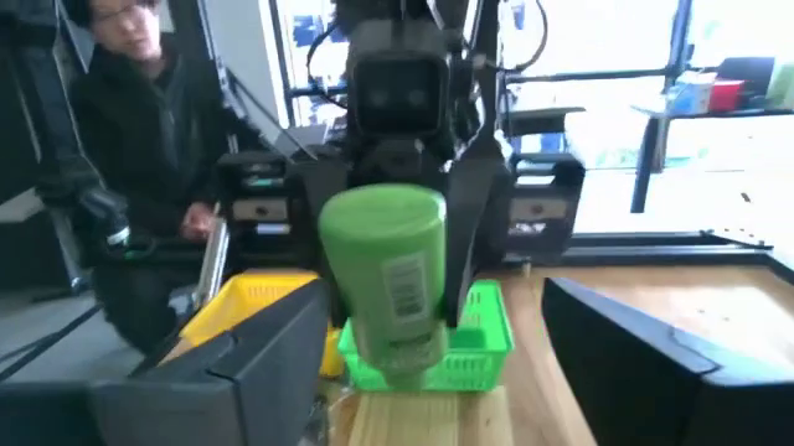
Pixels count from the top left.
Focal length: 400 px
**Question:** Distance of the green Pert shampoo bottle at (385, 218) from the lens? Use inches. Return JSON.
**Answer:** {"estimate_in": 4.6}

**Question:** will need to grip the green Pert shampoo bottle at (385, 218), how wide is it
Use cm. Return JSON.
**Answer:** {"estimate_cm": 3.3}

